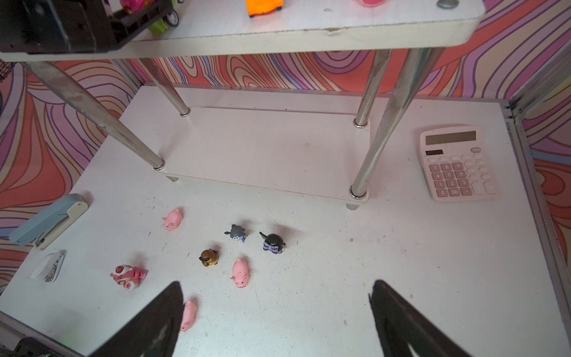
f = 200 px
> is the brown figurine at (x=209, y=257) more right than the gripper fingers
nope
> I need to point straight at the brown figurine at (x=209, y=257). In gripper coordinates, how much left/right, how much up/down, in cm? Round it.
left 14 cm; down 23 cm
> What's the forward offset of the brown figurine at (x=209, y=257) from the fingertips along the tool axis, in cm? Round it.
~23 cm
